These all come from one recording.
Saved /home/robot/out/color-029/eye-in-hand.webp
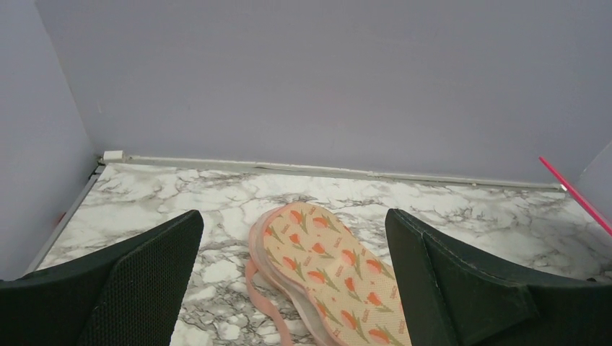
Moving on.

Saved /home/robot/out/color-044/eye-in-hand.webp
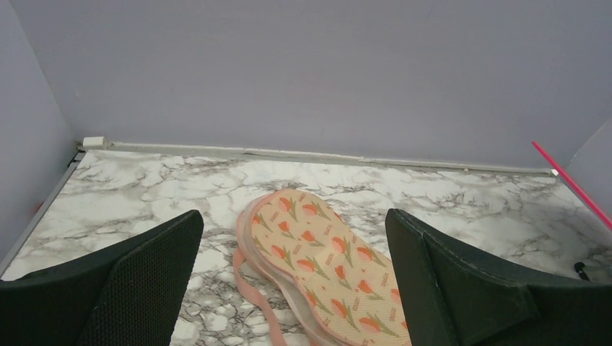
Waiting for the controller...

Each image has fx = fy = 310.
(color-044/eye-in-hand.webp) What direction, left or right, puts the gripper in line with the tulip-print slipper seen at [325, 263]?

Right

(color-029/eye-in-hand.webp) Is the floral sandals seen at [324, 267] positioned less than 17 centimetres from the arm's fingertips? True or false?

False

